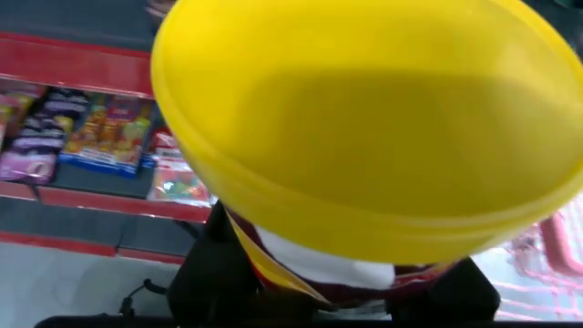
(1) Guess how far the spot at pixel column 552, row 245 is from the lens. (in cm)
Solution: Somewhere near 44 cm.
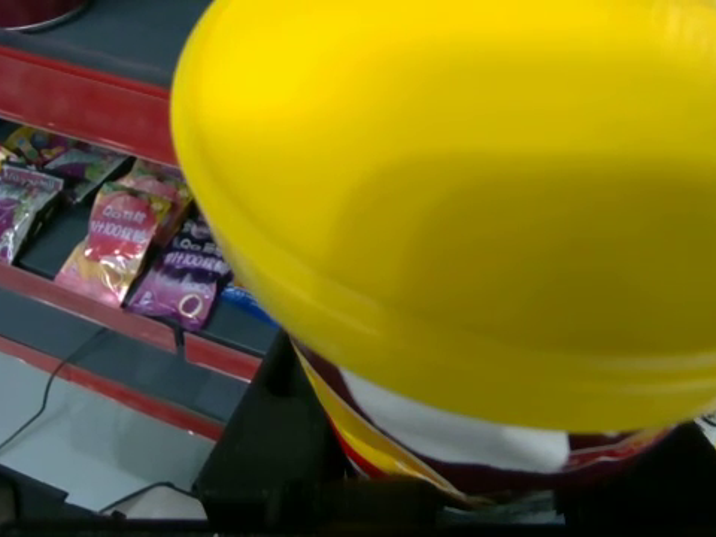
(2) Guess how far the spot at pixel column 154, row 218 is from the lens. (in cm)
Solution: Somewhere near 71 cm.
